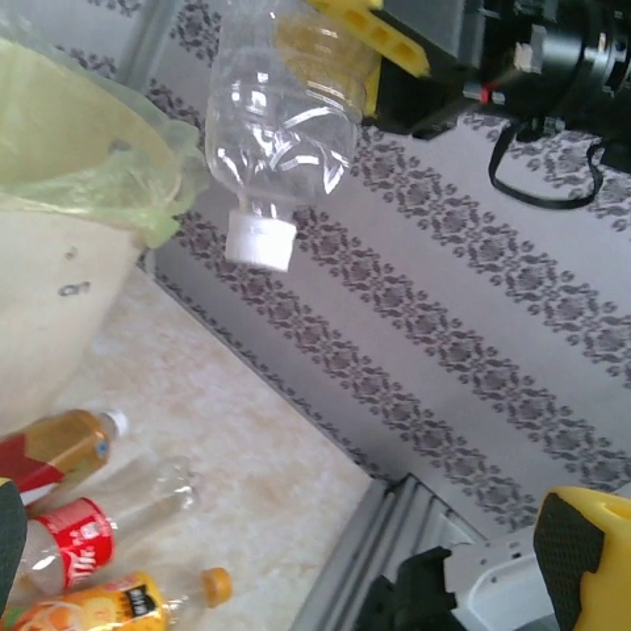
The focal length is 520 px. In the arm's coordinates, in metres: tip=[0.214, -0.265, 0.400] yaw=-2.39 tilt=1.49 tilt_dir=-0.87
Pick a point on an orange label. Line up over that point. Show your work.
Orange label: at (128, 604)
Where the gripper would land: below the image
Offset right in the image ≈ 0.055 m
Offset up in the image ≈ 0.155 m
Image right, in the arm's axes = (cos(yaw), sin(yaw)) = (cos(-2.39), sin(-2.39)) = (-0.731, -0.683)
Image up, in the arm's axes = (-sin(yaw), cos(yaw)) = (0.683, -0.731)
Move = offset right × image right + offset up × image up = 0.055 × (-0.731, -0.683) + 0.155 × (0.683, -0.731) = (0.066, -0.151) m
Goal = tip + move = (0.214, -0.265) + (0.066, -0.151) = (0.280, -0.416) m
Length of the move = √(0.066² + (-0.151)²) = 0.165 m
Lined up already (within 0.02 m)? 0.165 ≥ 0.02, so no
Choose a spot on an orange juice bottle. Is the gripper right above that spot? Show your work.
Orange juice bottle: at (49, 456)
Where the gripper would land: below the image
Offset right in the image ≈ -0.044 m
Offset up in the image ≈ 0.249 m
Image right, in the arm's axes = (cos(yaw), sin(yaw)) = (cos(-2.39), sin(-2.39)) = (-0.731, -0.683)
Image up, in the arm's axes = (-sin(yaw), cos(yaw)) = (0.683, -0.731)
Move = offset right × image right + offset up × image up = -0.044 × (-0.731, -0.683) + 0.249 × (0.683, -0.731) = (0.202, -0.152) m
Goal = tip + move = (0.214, -0.265) + (0.202, -0.152) = (0.416, -0.417) m
Length of the move = √(0.202² + (-0.152)²) = 0.253 m
Lined up (within 0.02 m)? 0.253 ≥ 0.02, so no
